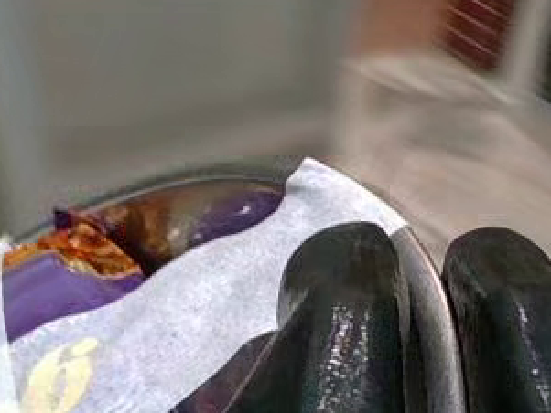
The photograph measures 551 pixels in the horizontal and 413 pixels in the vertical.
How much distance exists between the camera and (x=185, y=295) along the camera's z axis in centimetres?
13.1

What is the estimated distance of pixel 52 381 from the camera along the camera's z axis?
0.129 meters

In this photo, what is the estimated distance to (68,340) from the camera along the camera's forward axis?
136 mm

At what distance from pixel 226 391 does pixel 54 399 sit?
0.031 m

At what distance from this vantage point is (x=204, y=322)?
0.125 m

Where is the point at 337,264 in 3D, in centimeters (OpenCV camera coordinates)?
(0.7, 0.7, 8.4)

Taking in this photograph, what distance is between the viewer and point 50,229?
0.178 meters

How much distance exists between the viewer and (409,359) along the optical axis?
8.7 cm

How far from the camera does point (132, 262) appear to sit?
15.7cm

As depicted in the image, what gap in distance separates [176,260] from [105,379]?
29 mm

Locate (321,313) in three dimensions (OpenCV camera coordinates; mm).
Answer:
(5, 11, 74)

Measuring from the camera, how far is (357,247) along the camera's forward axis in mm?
87

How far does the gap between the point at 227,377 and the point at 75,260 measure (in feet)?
0.186

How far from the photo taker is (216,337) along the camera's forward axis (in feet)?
0.398

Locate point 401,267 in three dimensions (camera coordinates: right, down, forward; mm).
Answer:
(15, 8, 89)
